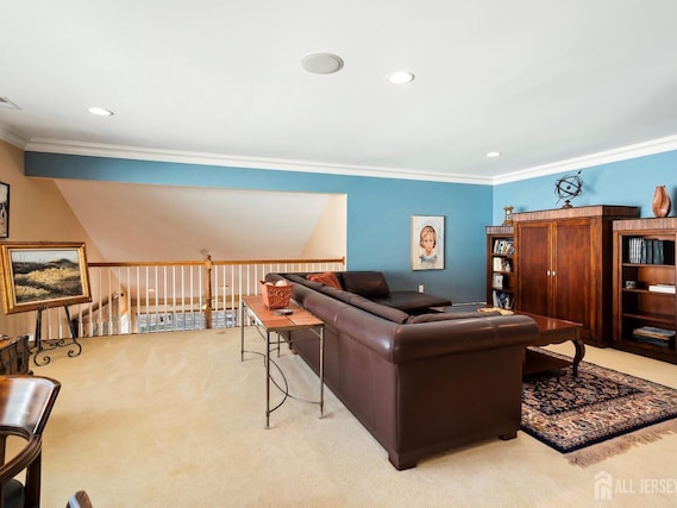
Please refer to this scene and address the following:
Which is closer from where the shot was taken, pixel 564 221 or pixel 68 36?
pixel 68 36

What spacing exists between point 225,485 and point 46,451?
117cm

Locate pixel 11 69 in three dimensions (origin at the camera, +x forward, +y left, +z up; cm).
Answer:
(246, 224, 126)

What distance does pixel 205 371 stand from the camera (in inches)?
133

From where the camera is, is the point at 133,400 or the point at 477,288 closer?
the point at 133,400

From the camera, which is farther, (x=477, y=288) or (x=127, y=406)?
(x=477, y=288)

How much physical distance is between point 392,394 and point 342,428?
658mm

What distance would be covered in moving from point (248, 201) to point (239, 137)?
6.35 feet

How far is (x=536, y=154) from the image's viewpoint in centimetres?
466

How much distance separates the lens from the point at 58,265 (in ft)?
12.7

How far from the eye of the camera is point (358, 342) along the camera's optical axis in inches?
86.7

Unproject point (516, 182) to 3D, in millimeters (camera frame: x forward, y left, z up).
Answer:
(5937, -2955, 1184)

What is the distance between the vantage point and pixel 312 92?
9.16ft

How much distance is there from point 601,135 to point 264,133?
11.8 ft

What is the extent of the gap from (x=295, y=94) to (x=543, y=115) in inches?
88.7

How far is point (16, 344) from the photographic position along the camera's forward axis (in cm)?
255

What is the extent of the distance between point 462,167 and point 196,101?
155 inches

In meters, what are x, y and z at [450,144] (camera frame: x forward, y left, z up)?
(4.23, -1.32, 1.29)

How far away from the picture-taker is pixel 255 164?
4958mm

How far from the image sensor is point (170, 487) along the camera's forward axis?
5.97ft

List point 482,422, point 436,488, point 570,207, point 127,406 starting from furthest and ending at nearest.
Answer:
point 570,207, point 127,406, point 482,422, point 436,488

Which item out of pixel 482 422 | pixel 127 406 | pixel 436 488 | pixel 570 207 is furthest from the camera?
pixel 570 207

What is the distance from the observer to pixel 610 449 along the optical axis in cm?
214
